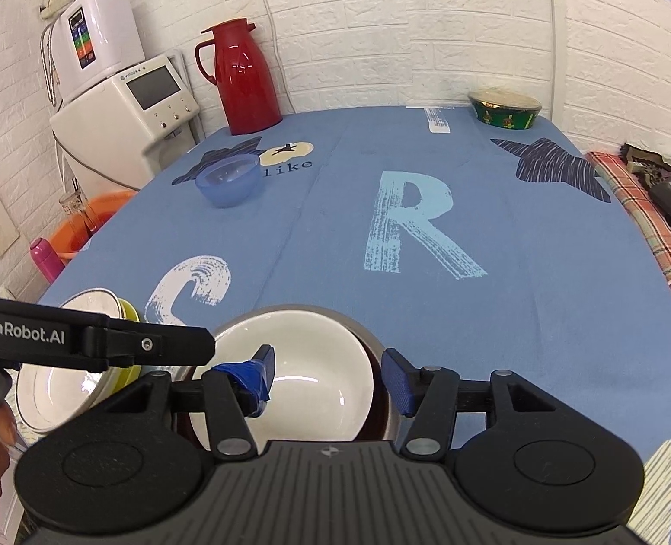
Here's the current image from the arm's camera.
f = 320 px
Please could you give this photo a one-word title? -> Tabletop
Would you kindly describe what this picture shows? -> A black gripper is in front of a table with a blue printed cloth, with bowls, dishes and a red jug around it and a white brick-patterned wall behind.
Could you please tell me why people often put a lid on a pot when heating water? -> A lid keeps the heat in, so the water boils sooner.
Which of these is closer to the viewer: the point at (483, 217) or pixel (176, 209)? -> point at (483, 217)
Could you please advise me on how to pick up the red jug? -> Grip its side handle firmly.
